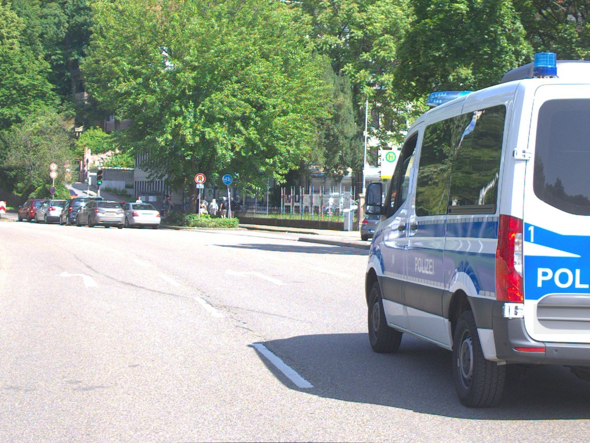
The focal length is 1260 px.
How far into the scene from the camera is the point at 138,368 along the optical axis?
36.5 feet

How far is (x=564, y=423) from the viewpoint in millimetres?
8548

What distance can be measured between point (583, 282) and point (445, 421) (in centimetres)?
135

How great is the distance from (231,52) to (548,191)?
205 ft

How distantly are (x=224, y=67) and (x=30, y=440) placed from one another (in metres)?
62.8

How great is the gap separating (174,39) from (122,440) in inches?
2593

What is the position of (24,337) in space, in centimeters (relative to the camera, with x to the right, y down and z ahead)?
(-292, 124, 1356)

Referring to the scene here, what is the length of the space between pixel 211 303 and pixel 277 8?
5921 centimetres

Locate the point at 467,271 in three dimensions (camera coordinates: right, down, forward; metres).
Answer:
(1.26, 0.36, 9.31)

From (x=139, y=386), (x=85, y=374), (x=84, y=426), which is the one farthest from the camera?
(x=85, y=374)

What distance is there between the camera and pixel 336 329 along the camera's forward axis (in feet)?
48.7

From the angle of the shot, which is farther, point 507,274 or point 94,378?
point 94,378

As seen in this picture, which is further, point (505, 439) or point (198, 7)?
point (198, 7)

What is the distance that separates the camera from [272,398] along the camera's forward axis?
9.59 m

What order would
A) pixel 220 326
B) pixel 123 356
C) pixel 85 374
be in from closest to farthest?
pixel 85 374, pixel 123 356, pixel 220 326

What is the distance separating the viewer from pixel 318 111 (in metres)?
75.5

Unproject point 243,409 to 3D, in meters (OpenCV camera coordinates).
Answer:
(-0.37, 1.35, 9.18)

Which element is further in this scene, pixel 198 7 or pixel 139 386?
pixel 198 7

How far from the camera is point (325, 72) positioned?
72.3 metres

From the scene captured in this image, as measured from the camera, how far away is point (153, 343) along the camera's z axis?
13098 millimetres

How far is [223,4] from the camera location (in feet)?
245

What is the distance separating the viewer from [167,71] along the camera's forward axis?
70.0 m

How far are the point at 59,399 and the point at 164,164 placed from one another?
69.5 metres
